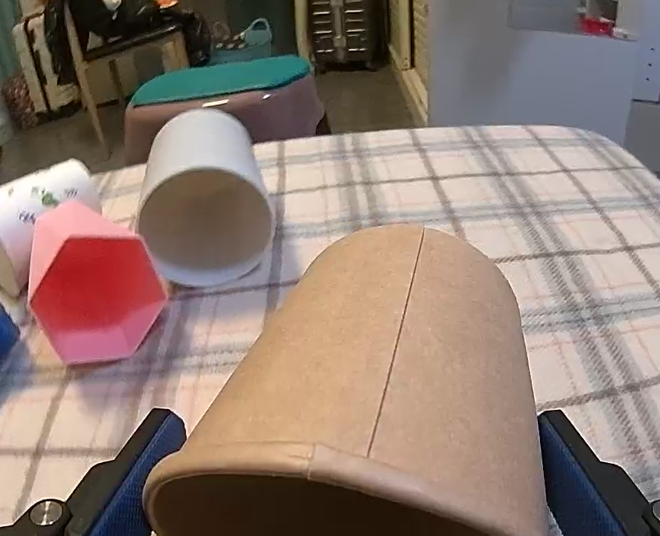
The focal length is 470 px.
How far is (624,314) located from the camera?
0.658 feet

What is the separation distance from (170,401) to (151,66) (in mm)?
2626

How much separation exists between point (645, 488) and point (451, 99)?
1.18 m

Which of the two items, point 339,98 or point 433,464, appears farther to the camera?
point 339,98

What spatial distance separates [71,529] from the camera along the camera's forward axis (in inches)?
2.53

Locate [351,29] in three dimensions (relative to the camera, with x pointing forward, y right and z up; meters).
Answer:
(2.089, 0.090, 1.156)

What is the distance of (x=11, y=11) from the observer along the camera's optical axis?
2.27 m

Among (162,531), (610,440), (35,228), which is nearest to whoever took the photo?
(162,531)

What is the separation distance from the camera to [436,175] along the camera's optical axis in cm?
31.6

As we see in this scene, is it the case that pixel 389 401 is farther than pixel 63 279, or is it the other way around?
pixel 63 279

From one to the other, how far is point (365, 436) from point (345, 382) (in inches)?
0.50

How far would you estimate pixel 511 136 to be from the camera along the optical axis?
358 mm

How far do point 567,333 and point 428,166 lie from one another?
0.558 feet

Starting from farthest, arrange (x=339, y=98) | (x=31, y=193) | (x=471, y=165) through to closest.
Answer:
(x=339, y=98), (x=471, y=165), (x=31, y=193)

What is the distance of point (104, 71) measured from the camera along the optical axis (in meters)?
1.95

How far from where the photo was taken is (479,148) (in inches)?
13.54

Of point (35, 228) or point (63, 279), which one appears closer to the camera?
point (63, 279)

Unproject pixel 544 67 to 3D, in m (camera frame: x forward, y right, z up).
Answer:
(1.081, 0.557, 0.538)

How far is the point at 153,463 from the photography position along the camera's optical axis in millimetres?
91

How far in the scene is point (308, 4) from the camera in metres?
2.02

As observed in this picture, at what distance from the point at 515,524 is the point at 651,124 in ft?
5.11

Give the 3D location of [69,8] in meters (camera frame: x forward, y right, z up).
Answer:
(1.344, -0.957, 0.950)

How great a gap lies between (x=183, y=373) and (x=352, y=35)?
2.24 metres
